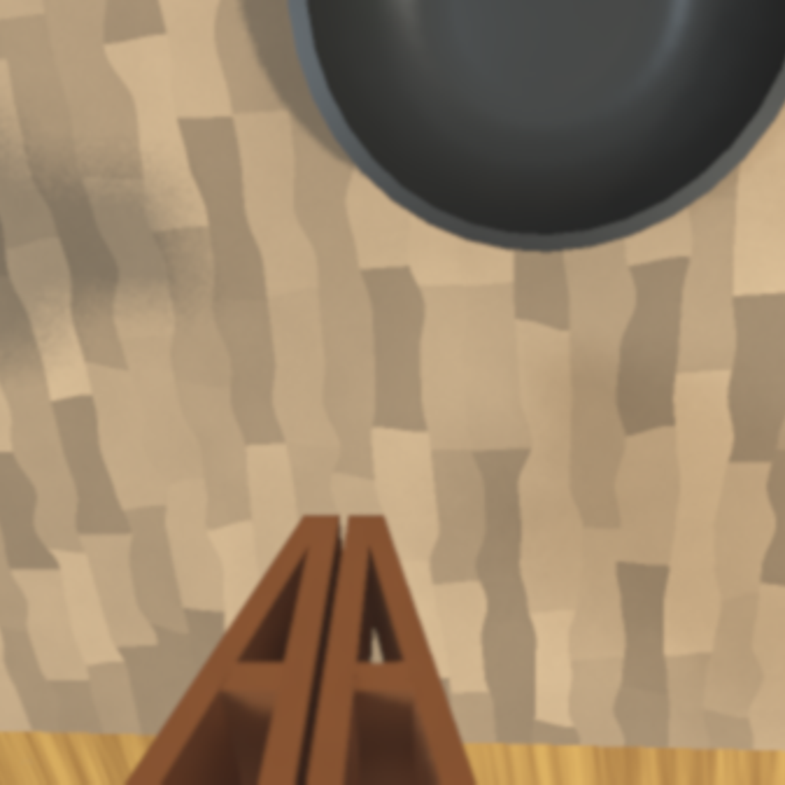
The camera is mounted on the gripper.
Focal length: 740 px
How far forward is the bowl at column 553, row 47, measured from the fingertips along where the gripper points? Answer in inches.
3.0 in
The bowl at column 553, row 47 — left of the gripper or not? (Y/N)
N
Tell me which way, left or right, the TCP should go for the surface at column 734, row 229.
right
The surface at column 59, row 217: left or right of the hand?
left
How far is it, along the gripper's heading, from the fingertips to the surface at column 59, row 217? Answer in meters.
0.083 m
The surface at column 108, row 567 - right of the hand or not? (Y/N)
N
